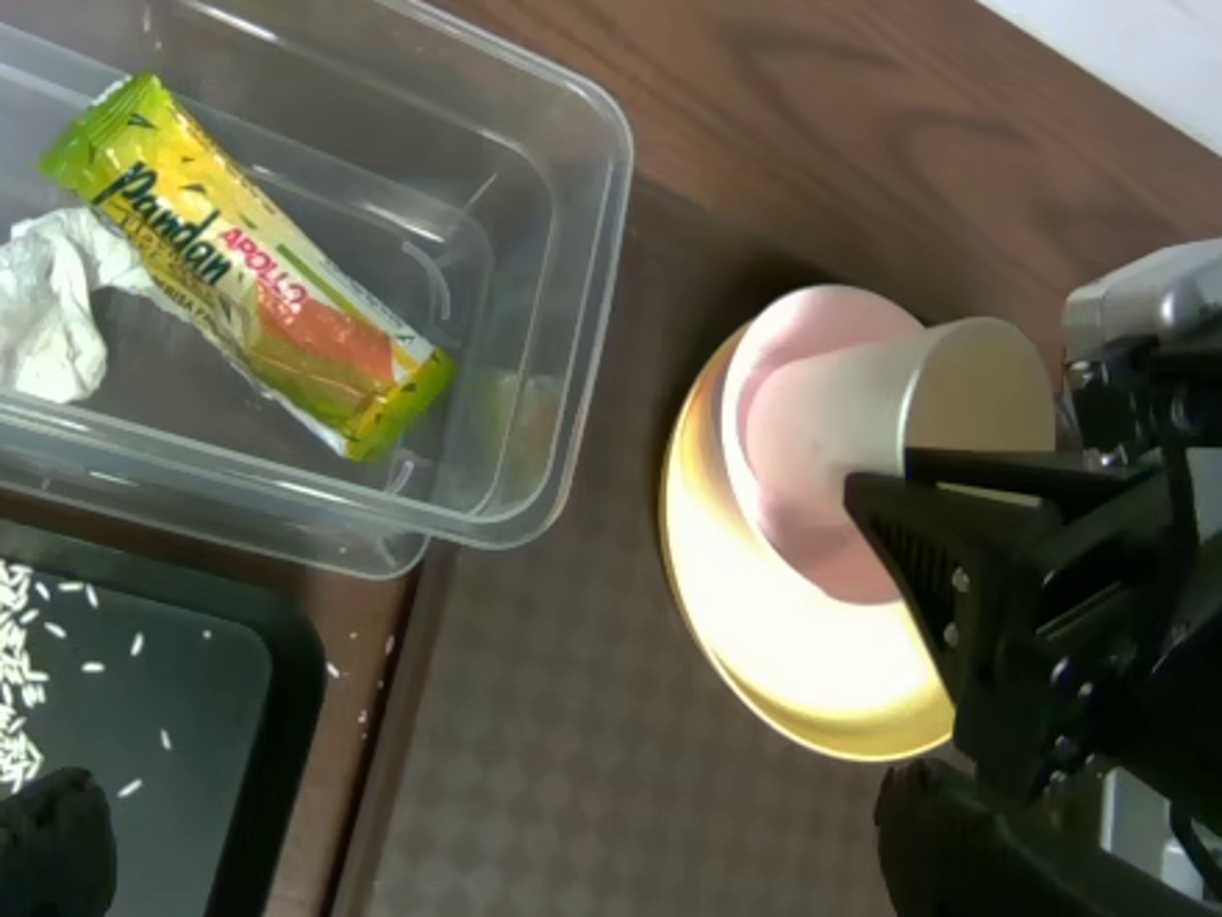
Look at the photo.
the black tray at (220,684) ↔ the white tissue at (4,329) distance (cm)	12
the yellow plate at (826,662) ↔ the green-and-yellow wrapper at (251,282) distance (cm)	27
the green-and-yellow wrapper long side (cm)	13
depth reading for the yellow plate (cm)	37
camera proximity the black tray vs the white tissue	white tissue
